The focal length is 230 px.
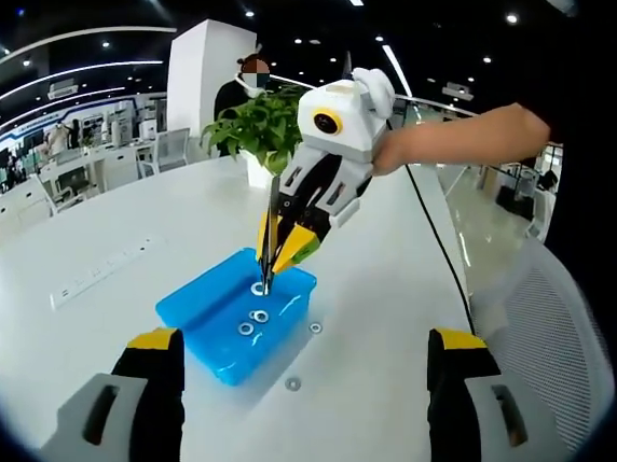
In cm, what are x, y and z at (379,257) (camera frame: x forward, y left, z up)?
(42.5, -13.7, -5.2)

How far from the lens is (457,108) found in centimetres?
417.3

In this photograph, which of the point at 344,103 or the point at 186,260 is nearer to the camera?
the point at 344,103

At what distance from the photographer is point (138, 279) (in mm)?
299

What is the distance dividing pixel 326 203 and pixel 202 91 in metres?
3.28

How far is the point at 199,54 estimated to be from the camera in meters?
2.18

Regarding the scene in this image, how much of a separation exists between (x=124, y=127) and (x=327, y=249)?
343.1cm

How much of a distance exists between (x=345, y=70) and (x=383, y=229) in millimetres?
1642

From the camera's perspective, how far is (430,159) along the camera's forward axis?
0.807 feet

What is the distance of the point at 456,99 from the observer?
4.07m

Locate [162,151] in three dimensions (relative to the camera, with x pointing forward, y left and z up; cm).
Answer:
(200.5, 159.0, 87.1)

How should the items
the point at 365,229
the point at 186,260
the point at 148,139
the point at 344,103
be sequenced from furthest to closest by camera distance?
the point at 148,139
the point at 365,229
the point at 186,260
the point at 344,103

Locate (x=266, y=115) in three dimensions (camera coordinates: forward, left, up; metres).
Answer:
(0.595, 0.120, 0.336)

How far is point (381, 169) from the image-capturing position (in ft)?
0.76

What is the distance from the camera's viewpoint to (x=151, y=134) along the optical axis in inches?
102.27

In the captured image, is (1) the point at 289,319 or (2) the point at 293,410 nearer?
(2) the point at 293,410

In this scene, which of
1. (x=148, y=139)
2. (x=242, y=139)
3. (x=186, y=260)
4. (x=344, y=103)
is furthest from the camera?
(x=148, y=139)

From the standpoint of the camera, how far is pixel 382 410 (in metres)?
0.17

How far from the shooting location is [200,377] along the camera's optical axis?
187 mm

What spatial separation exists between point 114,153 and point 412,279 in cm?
274.8

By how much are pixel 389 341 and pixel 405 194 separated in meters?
0.69

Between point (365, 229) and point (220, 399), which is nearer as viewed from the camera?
point (220, 399)

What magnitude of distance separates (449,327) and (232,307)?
12.36 inches
